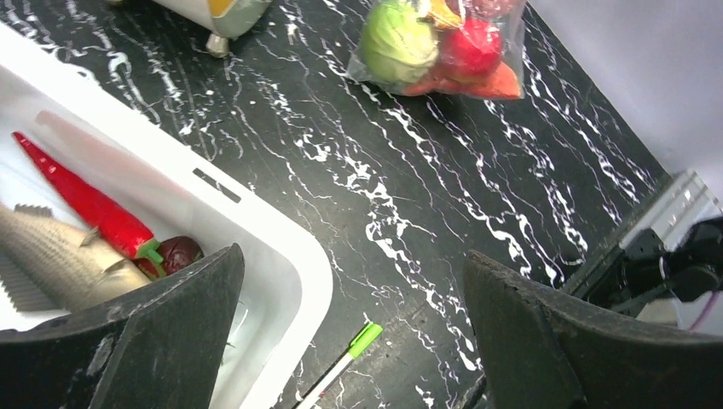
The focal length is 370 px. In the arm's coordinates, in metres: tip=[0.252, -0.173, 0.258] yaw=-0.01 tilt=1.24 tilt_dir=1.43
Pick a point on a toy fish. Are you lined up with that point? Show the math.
Toy fish: pixel (76, 268)
Where the gripper would land if it went straight down: (298, 287)
Gap right in the image ~ -0.163 m
Gap up in the image ~ 0.020 m
Image right, in the arm's axes = (cos(yaw), sin(yaw)) = (cos(-0.01), sin(-0.01)) = (1.000, -0.010)
Image up, in the arm's axes = (-sin(yaw), cos(yaw)) = (0.010, 1.000)
Move = gap right * image right + gap up * image up = -0.163 * (1.000, -0.010) + 0.020 * (0.010, 1.000) = (-0.163, 0.022) m
New position = tip + move = (0.252, -0.173) + (-0.163, 0.022) = (0.089, -0.151) m
Length of the move = sqrt((-0.163)**2 + 0.022**2) = 0.164 m
Lined up (within 0.02 m)? 0.164 >= 0.02, so no
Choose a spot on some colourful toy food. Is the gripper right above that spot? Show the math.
Colourful toy food: pixel (124, 230)
Where the gripper would land if it went straight down: (298, 287)
Gap right in the image ~ -0.133 m
Gap up in the image ~ 0.053 m
Image right, in the arm's axes = (cos(yaw), sin(yaw)) = (cos(-0.01), sin(-0.01)) = (1.000, -0.010)
Image up, in the arm's axes = (-sin(yaw), cos(yaw)) = (0.010, 1.000)
Move = gap right * image right + gap up * image up = -0.133 * (1.000, -0.010) + 0.053 * (0.010, 1.000) = (-0.132, 0.054) m
New position = tip + move = (0.252, -0.173) + (-0.132, 0.054) = (0.120, -0.119) m
Length of the move = sqrt((-0.132)**2 + 0.054**2) = 0.143 m
Lined up (within 0.02 m)? 0.143 >= 0.02, so no
